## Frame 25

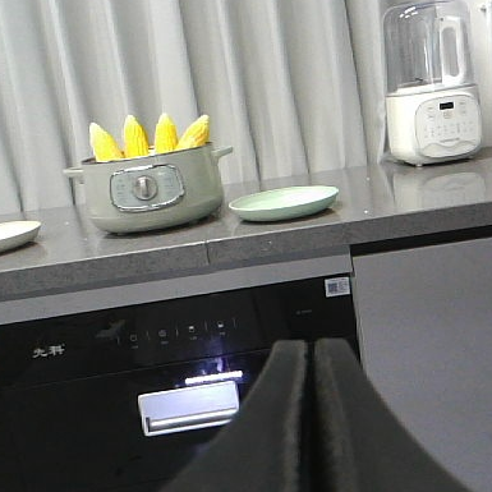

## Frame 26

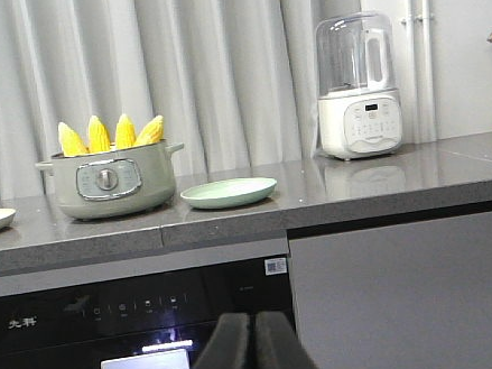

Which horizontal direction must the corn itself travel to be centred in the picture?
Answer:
right
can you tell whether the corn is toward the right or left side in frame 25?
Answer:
left
